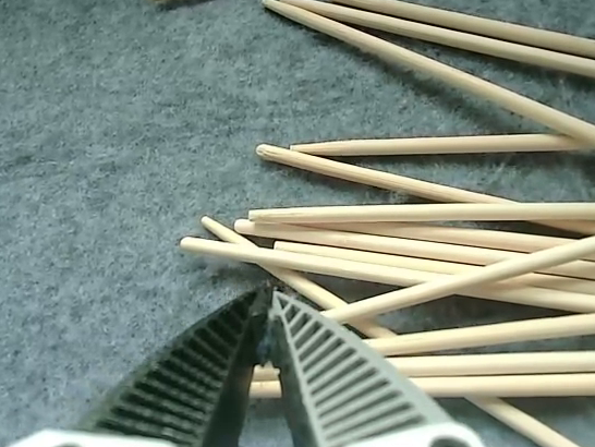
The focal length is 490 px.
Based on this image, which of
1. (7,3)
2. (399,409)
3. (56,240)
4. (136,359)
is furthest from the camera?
(7,3)

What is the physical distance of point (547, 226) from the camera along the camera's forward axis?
6.24 inches

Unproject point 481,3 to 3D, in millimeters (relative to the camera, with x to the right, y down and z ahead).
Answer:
(72, -86, 194)

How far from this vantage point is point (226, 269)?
0.18m

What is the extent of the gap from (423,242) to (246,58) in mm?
109

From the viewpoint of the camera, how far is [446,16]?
0.623 feet

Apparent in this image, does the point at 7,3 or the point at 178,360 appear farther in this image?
the point at 7,3

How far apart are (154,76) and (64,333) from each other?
11.3 cm

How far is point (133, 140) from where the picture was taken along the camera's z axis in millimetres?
207

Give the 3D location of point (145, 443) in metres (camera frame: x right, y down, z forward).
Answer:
(-0.024, 0.034, 0.077)

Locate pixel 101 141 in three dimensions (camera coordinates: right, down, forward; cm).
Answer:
(-8.4, -3.5, 21.0)

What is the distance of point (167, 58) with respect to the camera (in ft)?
0.71

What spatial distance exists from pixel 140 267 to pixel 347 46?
0.12m

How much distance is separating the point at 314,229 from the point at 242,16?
108 millimetres

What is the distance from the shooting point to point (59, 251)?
7.71 inches

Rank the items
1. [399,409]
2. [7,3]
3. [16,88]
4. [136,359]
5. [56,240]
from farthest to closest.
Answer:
[7,3] → [16,88] → [56,240] → [136,359] → [399,409]

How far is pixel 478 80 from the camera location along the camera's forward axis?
174mm

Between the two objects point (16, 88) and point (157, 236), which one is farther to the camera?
point (16, 88)

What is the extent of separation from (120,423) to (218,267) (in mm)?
98

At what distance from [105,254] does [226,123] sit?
0.07 m

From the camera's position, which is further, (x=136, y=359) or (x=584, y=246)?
(x=136, y=359)

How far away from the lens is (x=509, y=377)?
0.464 feet

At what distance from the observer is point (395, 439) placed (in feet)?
0.26
